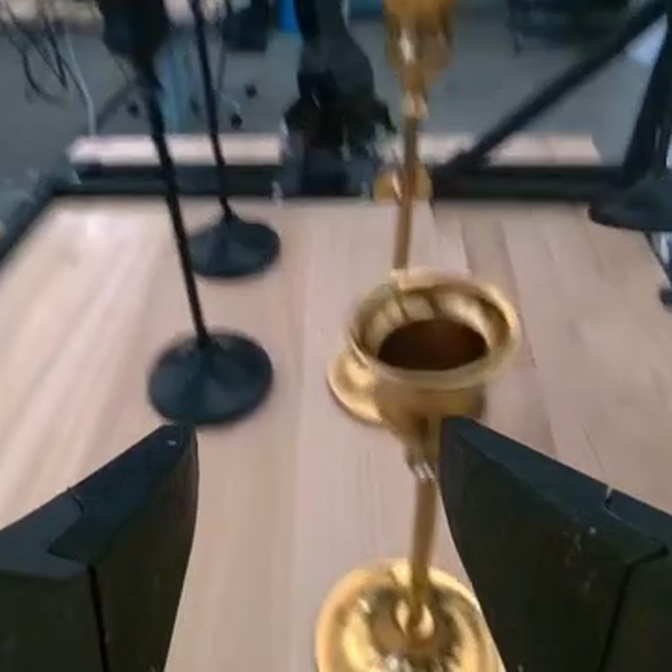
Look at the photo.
(1) In the photo, compared with the black holder at pixel (236, 243), is the black stem at pixel (148, 84) down or up? Answer in JSON.
Solution: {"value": "up"}
(2) Does moving the black stem at pixel (148, 84) to where the black holder at pixel (236, 243) is mean moving it farther from the camera or closer to the camera? Answer in JSON.
Solution: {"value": "farther"}
(3) If the gripper wants to line up with the black holder at pixel (236, 243), which way should it move laterally? Answer in JSON.
Solution: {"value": "left"}
(4) Is the black stem at pixel (148, 84) to be moved right or left in the image to line up with the gripper, which stays still? Answer in JSON.
Solution: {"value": "right"}
